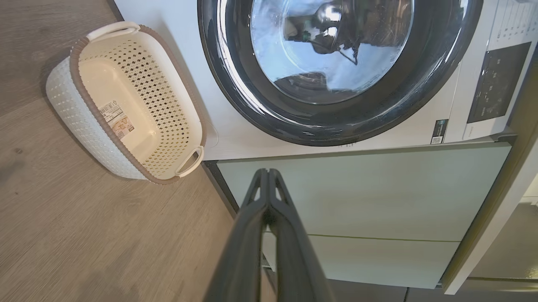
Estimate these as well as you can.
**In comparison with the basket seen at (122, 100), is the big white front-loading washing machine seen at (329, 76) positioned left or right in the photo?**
right

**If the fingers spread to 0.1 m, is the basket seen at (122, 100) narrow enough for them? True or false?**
False

